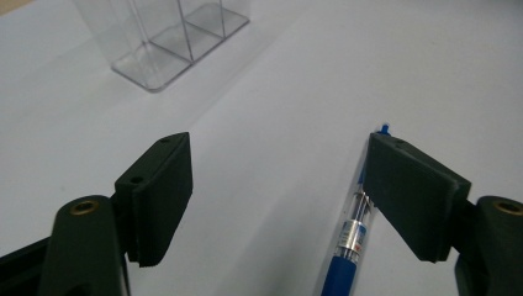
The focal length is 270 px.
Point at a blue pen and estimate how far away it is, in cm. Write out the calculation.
Position in the image: (343, 268)
Opposite edges: (342, 231), (362, 237)
Size in the image = sqrt((362 - 342)^2 + (237 - 231)^2) = 21 px
Real size: about 1.1 cm
Distance = focal length * real size / size in the image = 270 * 1.1 / 21 = 14.1 cm
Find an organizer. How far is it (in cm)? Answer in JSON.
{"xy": [154, 33], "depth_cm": 17.8}
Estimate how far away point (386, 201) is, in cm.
9.3
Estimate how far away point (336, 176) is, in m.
0.17
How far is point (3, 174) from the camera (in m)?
0.17
